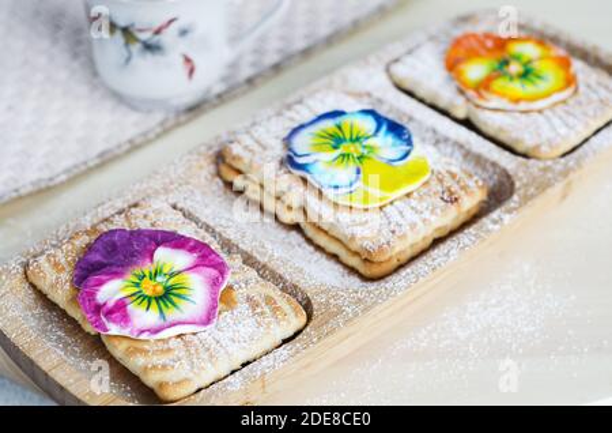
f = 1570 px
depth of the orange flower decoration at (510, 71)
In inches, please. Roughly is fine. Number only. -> 21
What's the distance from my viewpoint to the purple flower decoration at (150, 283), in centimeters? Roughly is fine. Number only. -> 44
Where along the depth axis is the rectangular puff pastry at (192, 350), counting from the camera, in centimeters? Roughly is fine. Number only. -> 43
